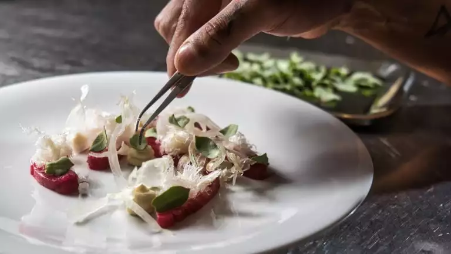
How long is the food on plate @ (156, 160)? 15.6 cm
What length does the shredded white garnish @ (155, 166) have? 14.3 cm
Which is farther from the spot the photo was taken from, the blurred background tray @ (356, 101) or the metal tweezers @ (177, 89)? the blurred background tray
